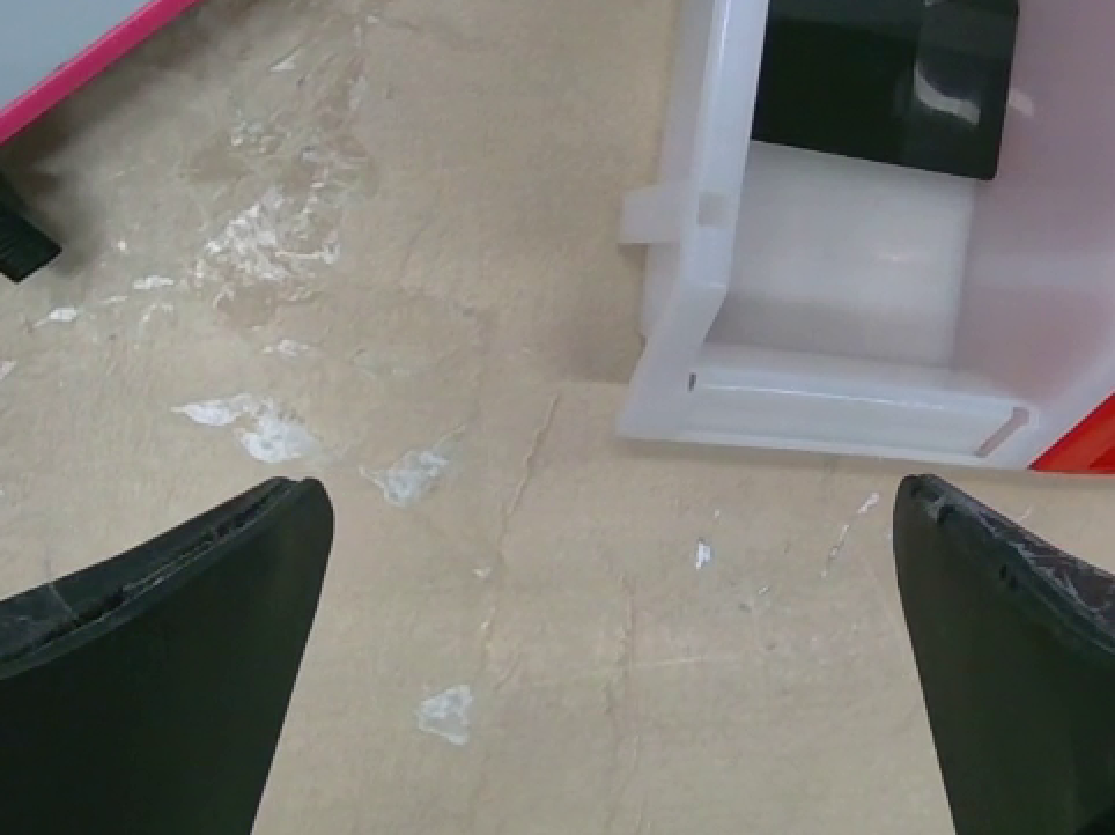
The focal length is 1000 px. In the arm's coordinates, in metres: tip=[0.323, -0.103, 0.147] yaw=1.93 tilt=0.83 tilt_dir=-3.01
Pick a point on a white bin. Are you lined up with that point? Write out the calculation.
White bin: pixel (838, 257)
Spot straight below the gripper: (514, 407)
Gap right in the picture ≈ 0.095 m
Gap up in the picture ≈ 0.043 m
Picture right, in the arm's axes = (cos(yaw), sin(yaw)) = (cos(1.93), sin(1.93)) = (-0.352, 0.936)
Picture up, in the arm's axes = (-sin(yaw), cos(yaw)) = (-0.936, -0.352)
Move = gap right * picture right + gap up * picture up = 0.095 * (-0.352, 0.936) + 0.043 * (-0.936, -0.352) = (-0.074, 0.074) m
New position = tip + move = (0.323, -0.103) + (-0.074, 0.074) = (0.249, -0.029) m
Length of the move = sqrt((-0.074)^2 + 0.074^2) = 0.105 m
Lined up (within 0.02 m)? 0.105 >= 0.02, so no
